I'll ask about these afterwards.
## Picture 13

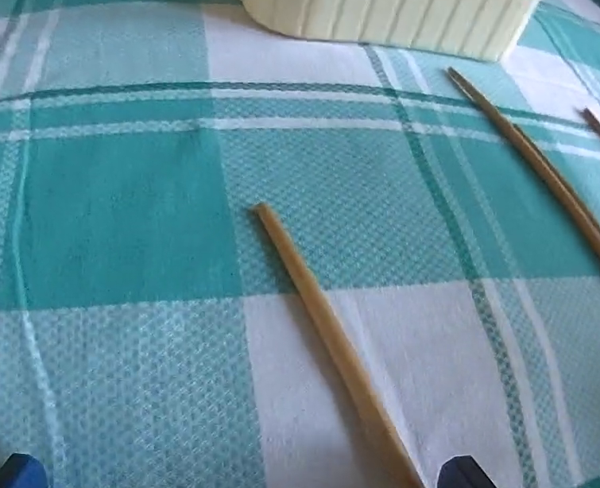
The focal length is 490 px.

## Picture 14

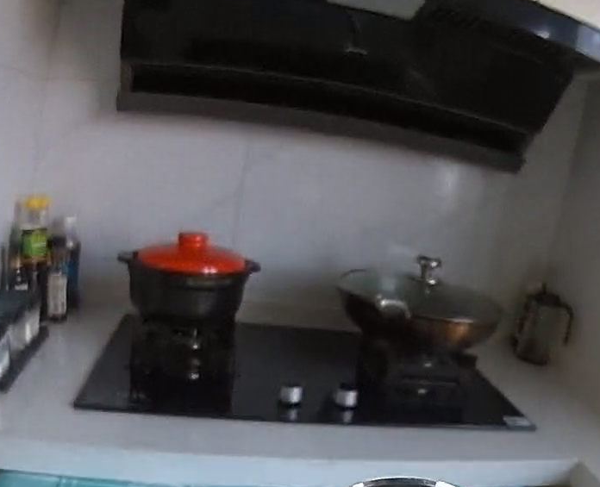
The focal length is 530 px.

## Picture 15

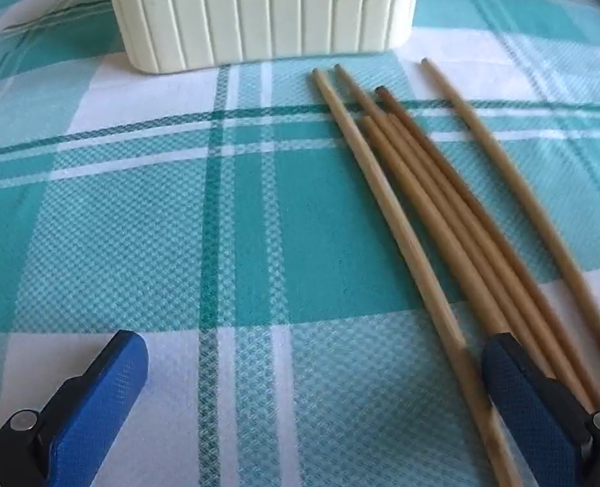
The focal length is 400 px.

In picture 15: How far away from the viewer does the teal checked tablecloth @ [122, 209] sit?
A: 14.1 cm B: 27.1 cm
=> A
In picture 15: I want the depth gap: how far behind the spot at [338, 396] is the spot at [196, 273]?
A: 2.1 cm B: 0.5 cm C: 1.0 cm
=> A
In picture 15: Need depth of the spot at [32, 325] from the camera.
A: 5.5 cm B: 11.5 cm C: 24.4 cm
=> B
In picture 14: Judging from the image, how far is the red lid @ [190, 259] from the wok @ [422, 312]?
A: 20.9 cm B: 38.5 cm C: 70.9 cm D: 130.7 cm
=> B
